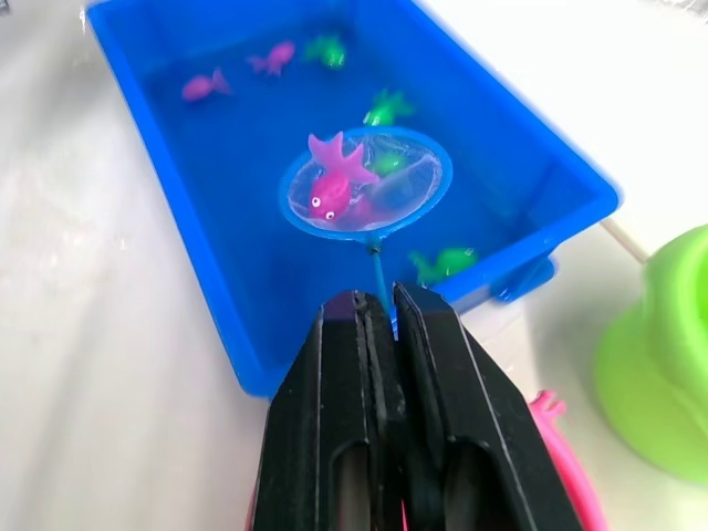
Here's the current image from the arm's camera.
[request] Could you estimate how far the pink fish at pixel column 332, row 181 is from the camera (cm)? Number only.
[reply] 20.2
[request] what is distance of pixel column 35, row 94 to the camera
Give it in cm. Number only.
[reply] 37.9
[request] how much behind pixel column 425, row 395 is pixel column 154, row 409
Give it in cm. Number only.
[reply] 18.2
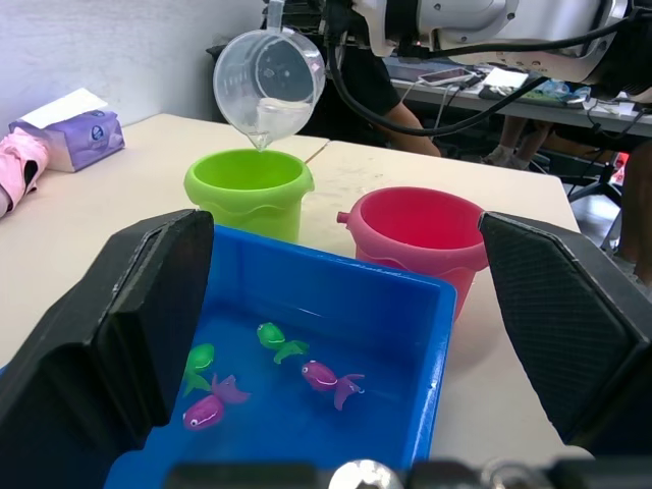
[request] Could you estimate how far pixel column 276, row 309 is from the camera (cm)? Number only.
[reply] 29.8
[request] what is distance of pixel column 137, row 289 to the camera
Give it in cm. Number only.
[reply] 6.2
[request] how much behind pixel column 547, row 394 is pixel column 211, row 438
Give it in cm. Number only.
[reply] 15.7
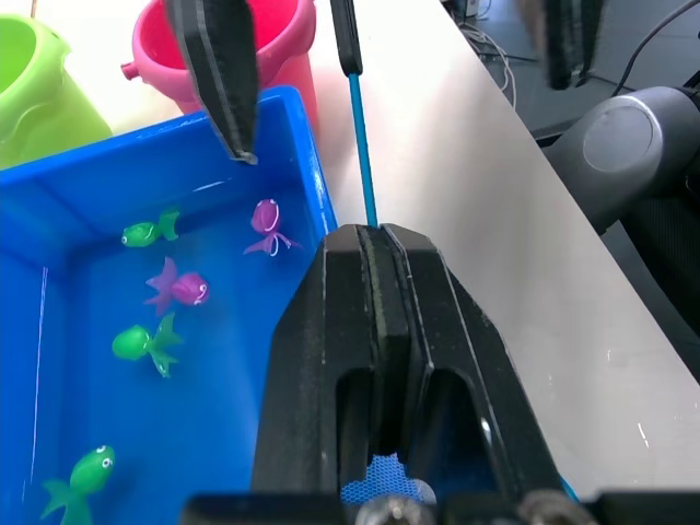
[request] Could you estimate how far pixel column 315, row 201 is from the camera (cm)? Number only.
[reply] 20.3
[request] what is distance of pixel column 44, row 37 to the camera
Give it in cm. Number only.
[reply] 25.6
